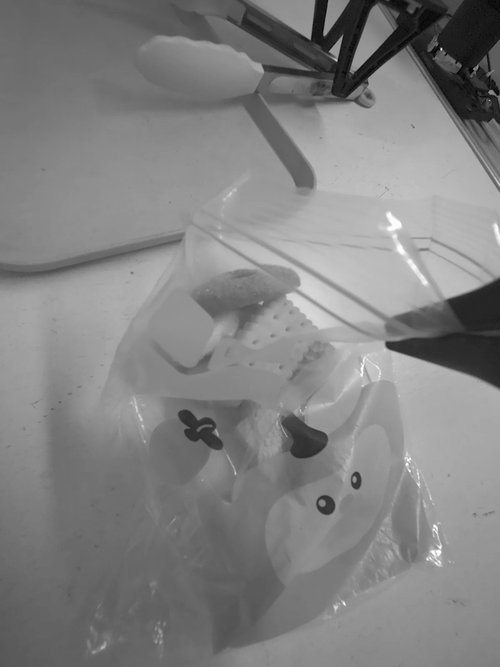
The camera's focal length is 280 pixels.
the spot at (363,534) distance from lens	13.5 centimetres.
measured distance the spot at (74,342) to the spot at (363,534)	16.5 centimetres.
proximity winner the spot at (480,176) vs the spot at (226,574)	The spot at (226,574).
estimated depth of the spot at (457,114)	36.7 centimetres.
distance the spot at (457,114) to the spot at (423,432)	41.7 centimetres.
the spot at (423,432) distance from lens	18.4 centimetres.
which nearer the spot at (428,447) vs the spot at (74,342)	The spot at (74,342).
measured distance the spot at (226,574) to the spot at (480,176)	43.8 centimetres.
